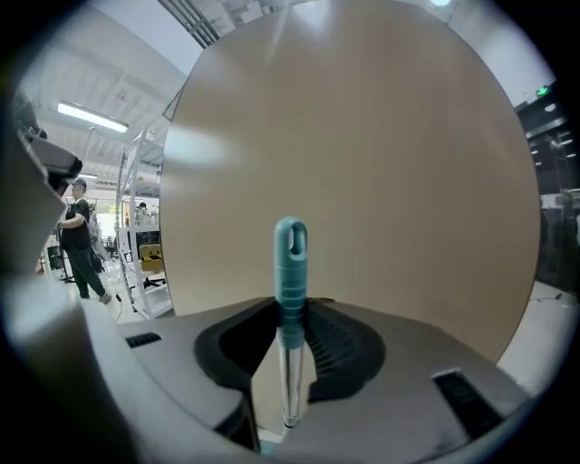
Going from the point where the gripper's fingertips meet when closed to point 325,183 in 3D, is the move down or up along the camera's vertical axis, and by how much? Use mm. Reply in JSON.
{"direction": "up", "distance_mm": 103}

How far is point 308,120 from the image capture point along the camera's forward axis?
5.58 inches

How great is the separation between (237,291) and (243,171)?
172mm

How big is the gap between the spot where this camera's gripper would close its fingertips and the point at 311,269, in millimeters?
53

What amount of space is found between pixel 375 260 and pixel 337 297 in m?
0.058

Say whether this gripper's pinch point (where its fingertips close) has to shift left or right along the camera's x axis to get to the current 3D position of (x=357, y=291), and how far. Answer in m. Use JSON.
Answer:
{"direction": "right", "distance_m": 0.079}

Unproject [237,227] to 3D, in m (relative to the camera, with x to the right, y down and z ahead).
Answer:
(-0.072, -0.005, 0.180)

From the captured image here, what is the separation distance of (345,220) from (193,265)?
0.265 m

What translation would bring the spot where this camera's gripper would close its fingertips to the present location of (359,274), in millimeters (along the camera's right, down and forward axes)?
(79, -7, 25)

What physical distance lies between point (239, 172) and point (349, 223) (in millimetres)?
156

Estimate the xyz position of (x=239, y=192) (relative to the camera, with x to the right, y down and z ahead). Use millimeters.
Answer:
(-70, -52, 178)

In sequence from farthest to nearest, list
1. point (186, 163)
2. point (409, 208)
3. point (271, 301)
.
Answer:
point (186, 163)
point (409, 208)
point (271, 301)

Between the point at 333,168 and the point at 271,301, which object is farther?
the point at 333,168

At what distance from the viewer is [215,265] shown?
200mm

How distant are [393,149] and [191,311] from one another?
44.4 centimetres

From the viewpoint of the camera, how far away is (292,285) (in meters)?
0.092

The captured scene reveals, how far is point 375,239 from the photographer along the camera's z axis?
125mm

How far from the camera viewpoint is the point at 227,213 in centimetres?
18.6

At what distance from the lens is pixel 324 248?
14.3 centimetres

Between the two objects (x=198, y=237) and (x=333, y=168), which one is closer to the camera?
(x=333, y=168)

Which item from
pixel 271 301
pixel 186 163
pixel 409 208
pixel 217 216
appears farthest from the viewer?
pixel 186 163

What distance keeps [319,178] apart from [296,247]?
0.087 metres

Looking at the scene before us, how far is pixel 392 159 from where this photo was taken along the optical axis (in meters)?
0.114

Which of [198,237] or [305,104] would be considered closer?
[305,104]

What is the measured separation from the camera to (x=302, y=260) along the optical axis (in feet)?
0.305

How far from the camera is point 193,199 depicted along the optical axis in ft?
0.705

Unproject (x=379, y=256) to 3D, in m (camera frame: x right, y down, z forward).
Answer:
(0.090, 0.027, 0.124)
